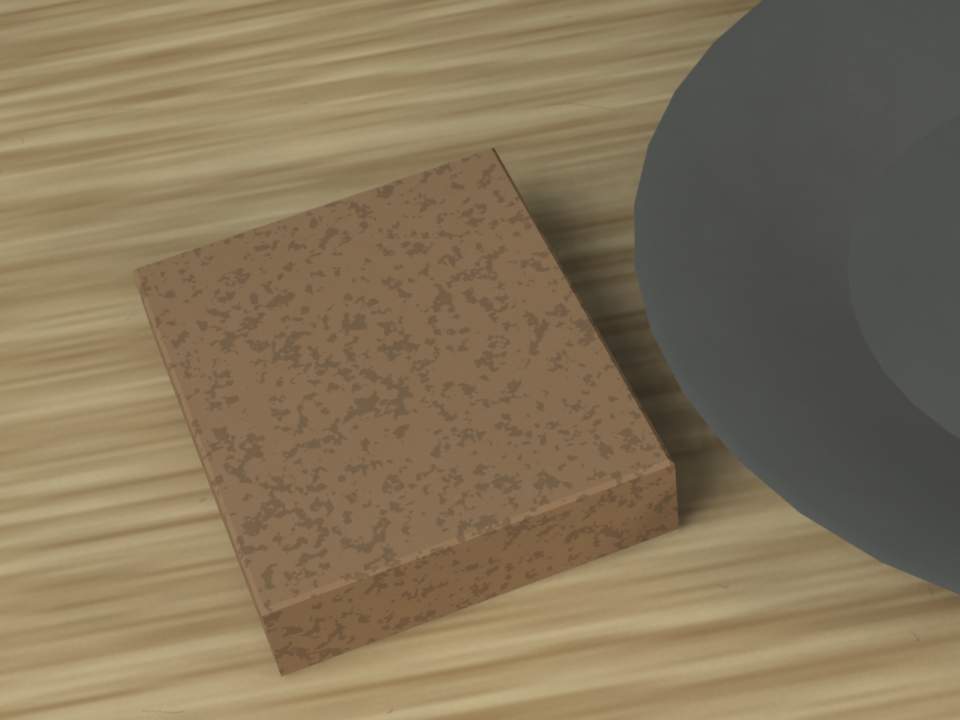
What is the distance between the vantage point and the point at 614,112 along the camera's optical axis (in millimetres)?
467

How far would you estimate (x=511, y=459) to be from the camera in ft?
1.25

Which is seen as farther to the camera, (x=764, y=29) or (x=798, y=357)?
(x=764, y=29)

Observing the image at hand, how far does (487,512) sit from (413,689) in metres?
0.03

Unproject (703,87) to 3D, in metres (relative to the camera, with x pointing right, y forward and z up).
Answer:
(0.045, 0.440, 0.055)

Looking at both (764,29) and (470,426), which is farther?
(764,29)

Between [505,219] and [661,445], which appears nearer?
[661,445]

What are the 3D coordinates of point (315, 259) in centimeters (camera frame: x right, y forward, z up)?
(-3.2, 41.9, 1.9)

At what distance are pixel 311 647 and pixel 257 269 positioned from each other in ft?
0.26

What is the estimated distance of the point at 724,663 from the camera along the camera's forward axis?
1.225ft

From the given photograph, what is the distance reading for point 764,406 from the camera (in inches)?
15.30

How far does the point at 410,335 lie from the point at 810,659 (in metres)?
0.09

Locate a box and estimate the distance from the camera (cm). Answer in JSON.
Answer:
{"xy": [402, 408], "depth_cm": 39.2}

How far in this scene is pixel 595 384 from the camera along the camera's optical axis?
15.38 inches

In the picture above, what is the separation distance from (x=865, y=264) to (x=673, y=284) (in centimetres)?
4.3

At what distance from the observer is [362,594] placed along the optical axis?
1.220 ft

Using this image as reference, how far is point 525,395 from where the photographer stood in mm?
391

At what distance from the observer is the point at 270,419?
393 millimetres
